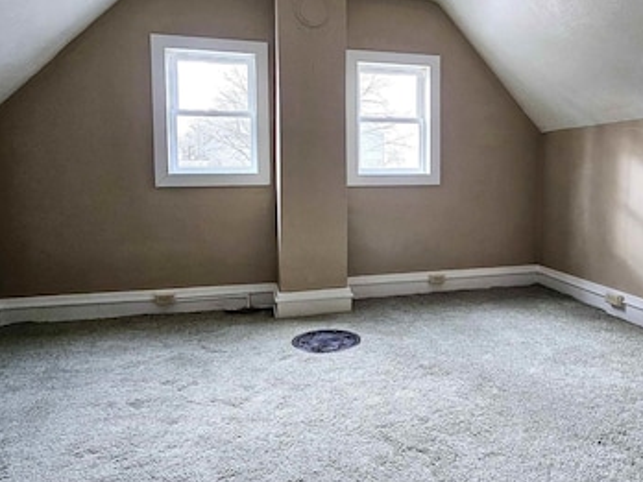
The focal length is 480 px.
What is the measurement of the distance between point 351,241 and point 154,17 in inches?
92.4

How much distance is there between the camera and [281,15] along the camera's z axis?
3.48 metres

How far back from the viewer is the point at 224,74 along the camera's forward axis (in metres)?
3.92

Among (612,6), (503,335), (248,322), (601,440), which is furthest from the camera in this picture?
(248,322)

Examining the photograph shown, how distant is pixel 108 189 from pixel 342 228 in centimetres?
178

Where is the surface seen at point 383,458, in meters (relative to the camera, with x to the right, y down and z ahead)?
(0.26, 0.82, 1.89)

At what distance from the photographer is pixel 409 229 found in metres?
4.23

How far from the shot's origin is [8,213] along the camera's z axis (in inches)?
150

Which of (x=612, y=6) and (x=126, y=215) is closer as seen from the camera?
(x=612, y=6)

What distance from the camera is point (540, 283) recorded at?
4.39 metres

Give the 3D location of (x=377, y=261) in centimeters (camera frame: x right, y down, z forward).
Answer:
(54, 16, 423)

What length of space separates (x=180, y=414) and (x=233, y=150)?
223cm

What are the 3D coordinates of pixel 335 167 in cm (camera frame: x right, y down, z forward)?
(14, -59, 368)

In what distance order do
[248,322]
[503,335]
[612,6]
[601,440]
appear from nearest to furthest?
[601,440] < [612,6] < [503,335] < [248,322]

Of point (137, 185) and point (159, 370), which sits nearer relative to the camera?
point (159, 370)

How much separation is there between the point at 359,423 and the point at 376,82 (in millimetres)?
2943

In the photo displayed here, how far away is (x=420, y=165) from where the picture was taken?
13.8ft

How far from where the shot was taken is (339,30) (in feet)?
11.6

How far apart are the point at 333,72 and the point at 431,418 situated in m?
2.57

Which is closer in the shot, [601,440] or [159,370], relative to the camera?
[601,440]

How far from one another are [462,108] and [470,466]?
3197 millimetres

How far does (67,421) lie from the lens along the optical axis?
7.86ft

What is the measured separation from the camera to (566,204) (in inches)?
154
